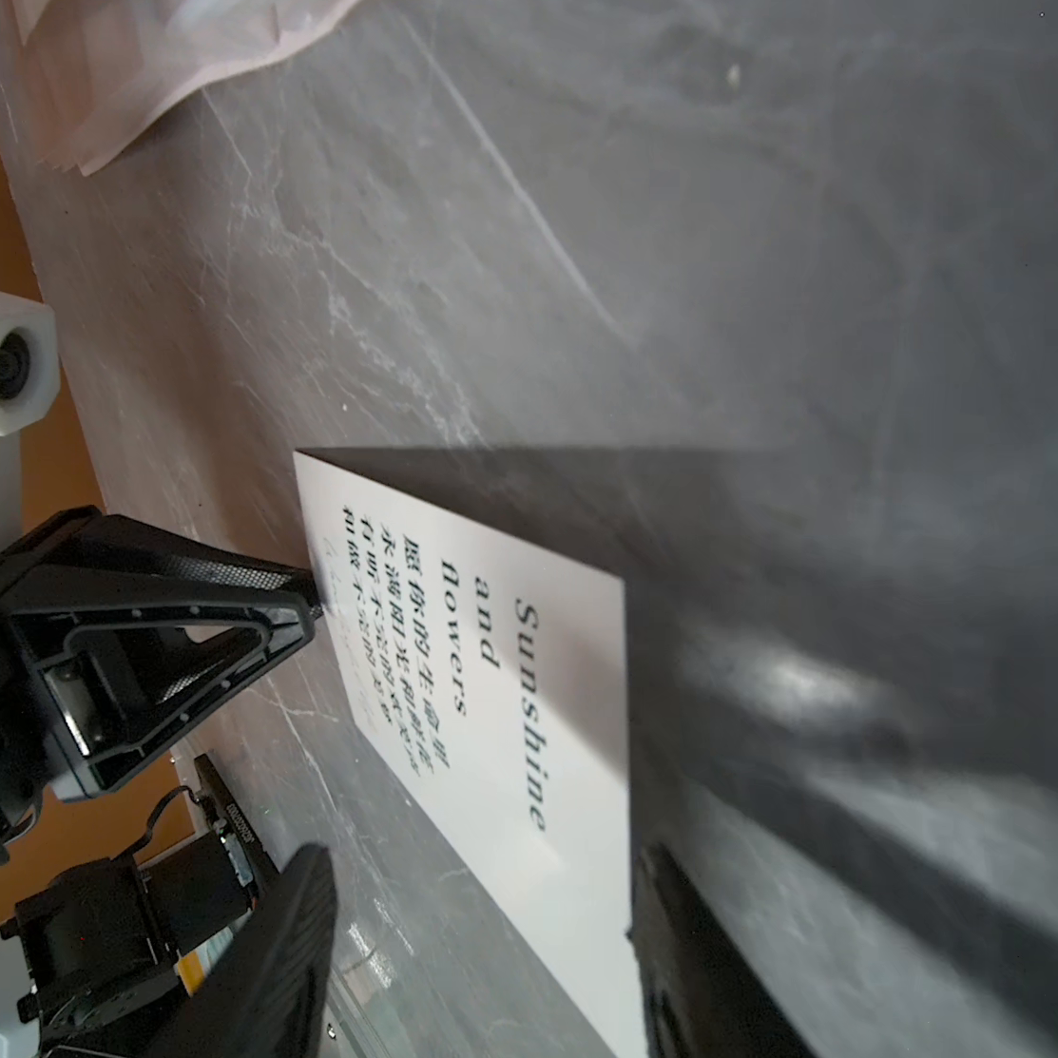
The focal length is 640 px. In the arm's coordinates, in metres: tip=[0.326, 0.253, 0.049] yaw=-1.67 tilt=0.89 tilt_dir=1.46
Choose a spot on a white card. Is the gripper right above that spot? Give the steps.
White card: at (474, 628)
Where the gripper would land: (638, 756)
Offset right in the image ~ -0.045 m
Offset up in the image ~ 0.002 m
Image right, in the arm's axes = (cos(yaw), sin(yaw)) = (cos(-1.67), sin(-1.67)) = (-0.099, -0.995)
Image up, in the arm's axes = (-sin(yaw), cos(yaw)) = (0.995, -0.099)
Move = offset right * image right + offset up * image up = -0.045 * (-0.099, -0.995) + 0.002 * (0.995, -0.099) = (0.006, 0.045) m
New position = tip + move = (0.326, 0.253) + (0.006, 0.045) = (0.332, 0.298) m
Distance to move = sqrt(0.006**2 + 0.045**2) = 0.045 m
Lined up (within 0.02 m)? 0.045 >= 0.02, so no
